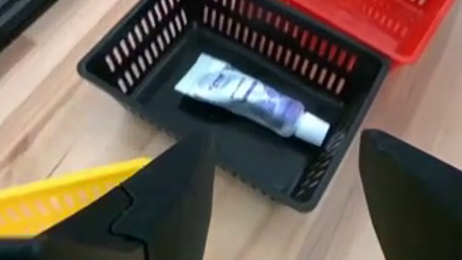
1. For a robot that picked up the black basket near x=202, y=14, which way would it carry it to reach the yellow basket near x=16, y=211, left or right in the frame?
left
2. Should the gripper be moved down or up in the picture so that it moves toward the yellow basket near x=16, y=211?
down
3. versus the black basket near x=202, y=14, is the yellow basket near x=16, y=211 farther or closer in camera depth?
closer
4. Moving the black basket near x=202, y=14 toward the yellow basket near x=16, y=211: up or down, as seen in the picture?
down
